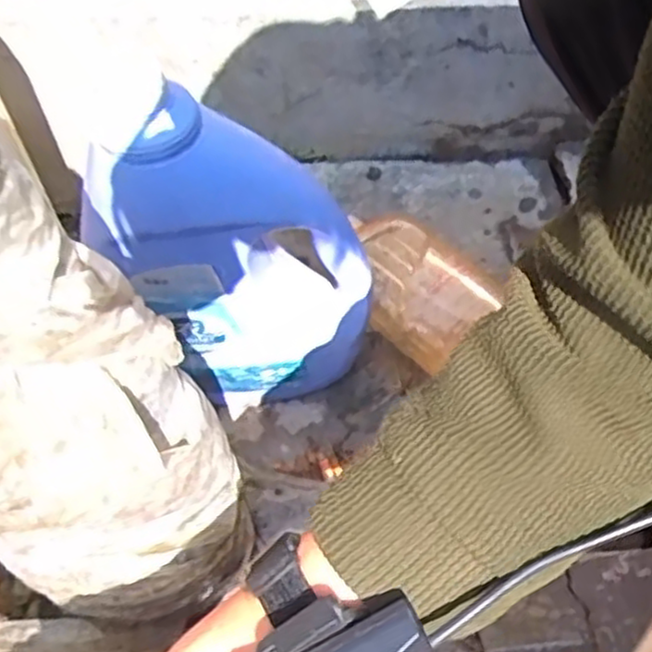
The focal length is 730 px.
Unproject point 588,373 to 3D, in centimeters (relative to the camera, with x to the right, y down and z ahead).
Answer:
(10.0, 1.8, 26.3)

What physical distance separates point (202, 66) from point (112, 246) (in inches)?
12.98

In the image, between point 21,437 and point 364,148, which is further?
point 364,148

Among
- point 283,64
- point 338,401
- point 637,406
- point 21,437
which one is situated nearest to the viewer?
point 637,406

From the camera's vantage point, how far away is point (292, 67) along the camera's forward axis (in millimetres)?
743

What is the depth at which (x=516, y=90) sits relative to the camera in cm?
73.3

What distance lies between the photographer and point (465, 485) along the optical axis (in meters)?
0.272

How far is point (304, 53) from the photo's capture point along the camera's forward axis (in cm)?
72.8

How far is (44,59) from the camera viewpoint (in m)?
0.758

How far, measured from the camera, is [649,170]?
224 mm

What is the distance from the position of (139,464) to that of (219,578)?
193mm

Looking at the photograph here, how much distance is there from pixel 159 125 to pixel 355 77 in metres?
0.359

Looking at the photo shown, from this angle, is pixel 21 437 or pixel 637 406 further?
pixel 21 437

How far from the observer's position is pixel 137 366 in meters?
0.327

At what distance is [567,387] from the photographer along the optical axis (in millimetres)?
266

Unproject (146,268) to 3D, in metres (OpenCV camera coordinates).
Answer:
(-0.105, -0.034, 0.497)

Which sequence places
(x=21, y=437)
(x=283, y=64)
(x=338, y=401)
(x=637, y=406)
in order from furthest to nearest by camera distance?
(x=283, y=64) → (x=338, y=401) → (x=21, y=437) → (x=637, y=406)

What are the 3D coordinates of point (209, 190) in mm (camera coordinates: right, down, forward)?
(-61, -77, 455)

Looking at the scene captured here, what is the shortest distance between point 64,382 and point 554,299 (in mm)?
186

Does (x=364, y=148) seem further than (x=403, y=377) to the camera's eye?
Yes

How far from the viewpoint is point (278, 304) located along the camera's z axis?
55.6 cm

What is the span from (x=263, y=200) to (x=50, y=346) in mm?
218

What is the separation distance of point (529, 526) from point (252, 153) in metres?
0.290
